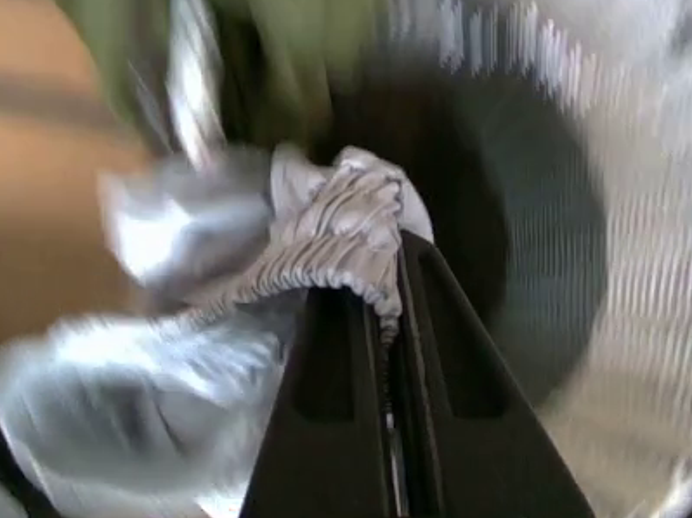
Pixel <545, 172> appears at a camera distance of 49.2 cm.
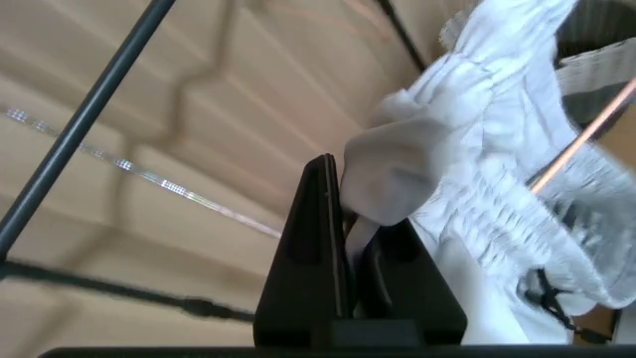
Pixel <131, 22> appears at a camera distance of 53.1 cm.
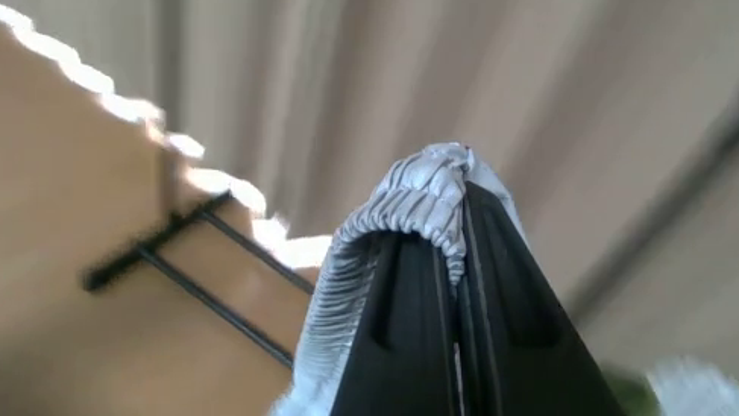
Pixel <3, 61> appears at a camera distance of 120.2 cm.
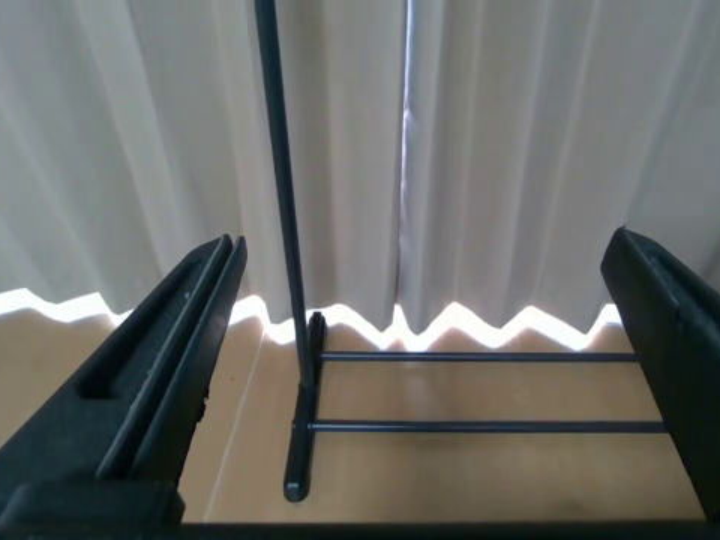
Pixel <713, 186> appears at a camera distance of 78.3 cm.
